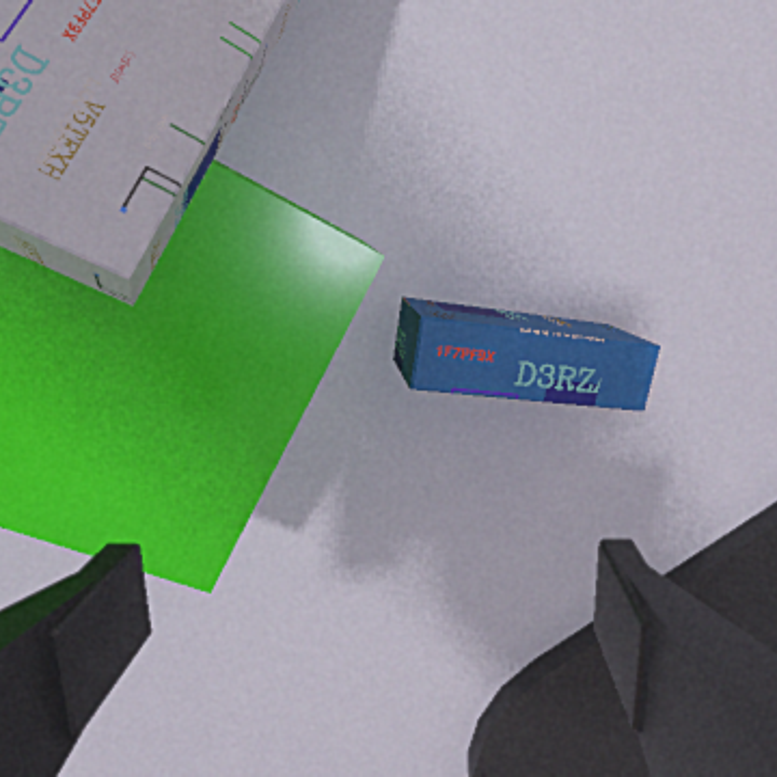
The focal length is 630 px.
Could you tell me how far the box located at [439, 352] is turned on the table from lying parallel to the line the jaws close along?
roughly 9°
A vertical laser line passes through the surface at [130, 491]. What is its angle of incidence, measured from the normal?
roughly 0°
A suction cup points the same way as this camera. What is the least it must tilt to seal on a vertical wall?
roughly 72°
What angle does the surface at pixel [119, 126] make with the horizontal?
roughly 27°
